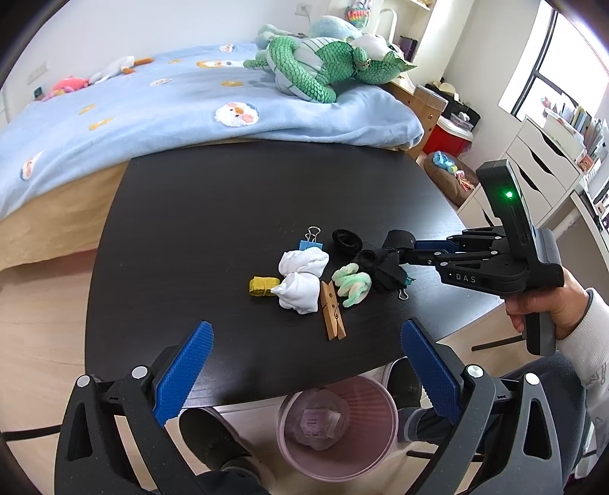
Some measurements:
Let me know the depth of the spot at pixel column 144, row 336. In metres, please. Looking through the camera, the spot at pixel column 144, row 336 is about 0.177 m away.
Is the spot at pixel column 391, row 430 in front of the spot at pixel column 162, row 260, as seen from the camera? No.
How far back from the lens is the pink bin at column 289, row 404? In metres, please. In camera coordinates, the pink bin at column 289, row 404 has a depth of 0.312 m.
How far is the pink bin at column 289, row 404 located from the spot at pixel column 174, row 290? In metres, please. Measured in 3D, the distance from the pink bin at column 289, row 404 to the spot at pixel column 174, row 290 is 0.243 m.
